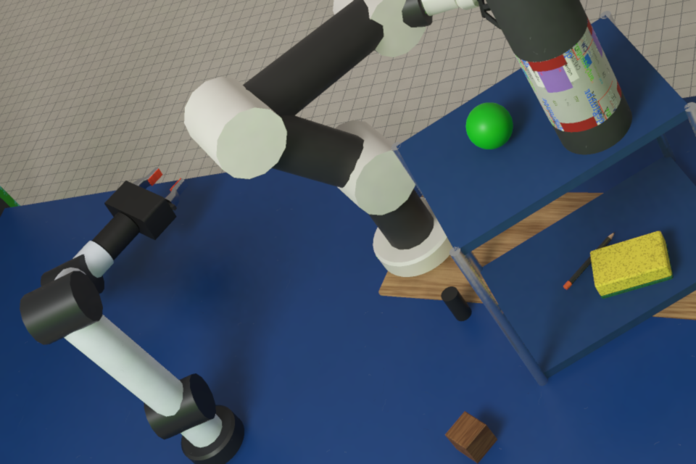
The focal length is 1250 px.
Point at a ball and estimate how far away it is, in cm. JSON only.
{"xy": [489, 125], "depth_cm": 148.3}
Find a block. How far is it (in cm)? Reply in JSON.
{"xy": [471, 436], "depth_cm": 158.5}
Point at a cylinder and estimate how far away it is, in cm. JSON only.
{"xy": [456, 304], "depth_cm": 174.1}
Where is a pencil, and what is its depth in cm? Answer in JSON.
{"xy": [586, 264], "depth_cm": 169.7}
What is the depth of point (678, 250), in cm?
164.6
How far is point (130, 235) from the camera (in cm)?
207.7
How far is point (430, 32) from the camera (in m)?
3.41
